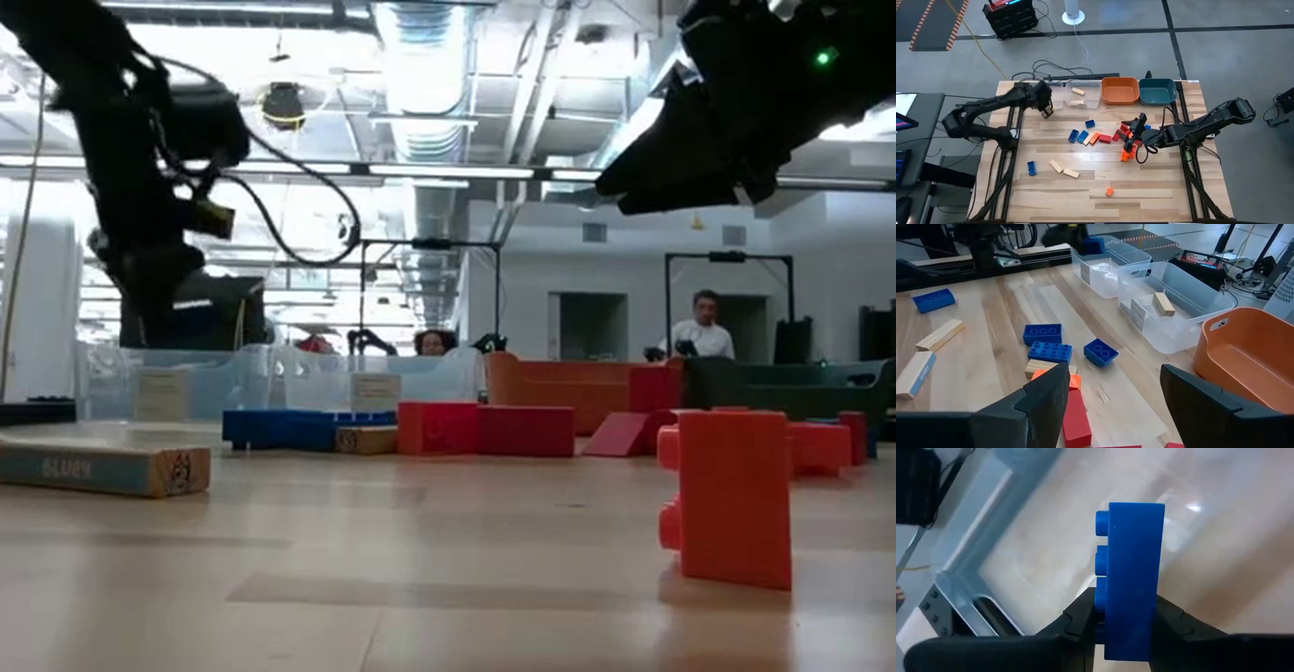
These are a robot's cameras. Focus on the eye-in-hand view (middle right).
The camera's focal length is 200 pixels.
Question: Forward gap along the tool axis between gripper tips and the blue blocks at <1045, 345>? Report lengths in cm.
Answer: Something like 21.2 centimeters.

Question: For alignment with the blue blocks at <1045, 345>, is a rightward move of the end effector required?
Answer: no

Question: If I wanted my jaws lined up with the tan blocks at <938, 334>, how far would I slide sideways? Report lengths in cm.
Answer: Looks like 28.6 centimeters to the left.

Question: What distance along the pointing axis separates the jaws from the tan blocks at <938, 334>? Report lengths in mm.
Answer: 227 millimeters.

